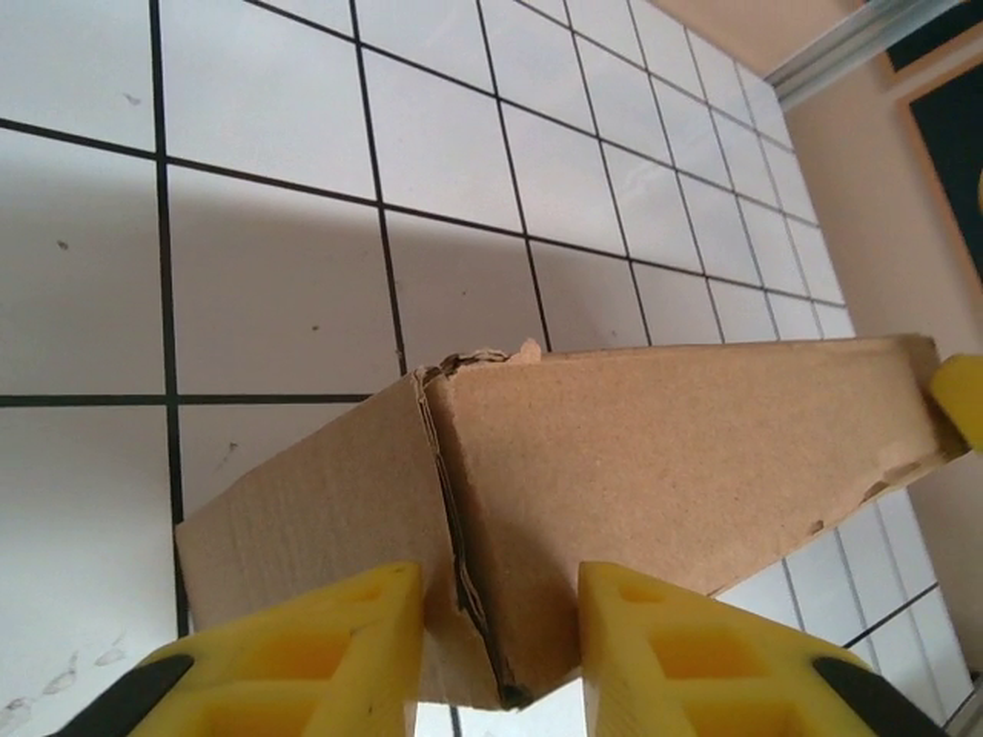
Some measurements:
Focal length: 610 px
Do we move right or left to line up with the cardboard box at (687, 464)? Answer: right
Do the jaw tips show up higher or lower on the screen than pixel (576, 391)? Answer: lower
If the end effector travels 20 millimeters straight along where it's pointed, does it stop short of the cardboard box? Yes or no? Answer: yes
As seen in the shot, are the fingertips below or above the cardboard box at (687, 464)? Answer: below
